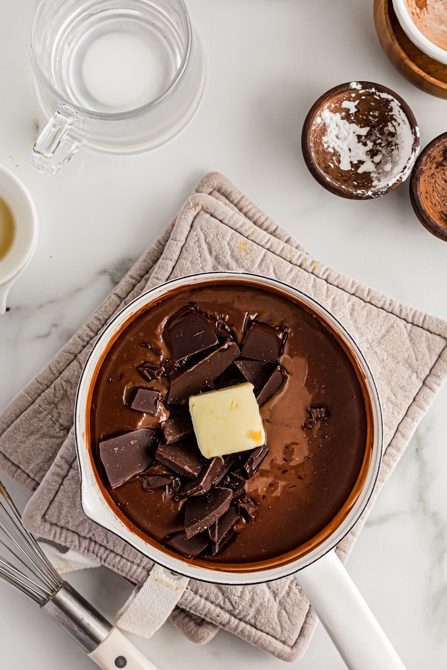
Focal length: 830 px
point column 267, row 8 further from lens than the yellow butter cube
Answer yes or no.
yes
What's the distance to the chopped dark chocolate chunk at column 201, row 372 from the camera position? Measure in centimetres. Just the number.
41.2
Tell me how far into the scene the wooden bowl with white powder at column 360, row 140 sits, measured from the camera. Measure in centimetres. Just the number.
52.8
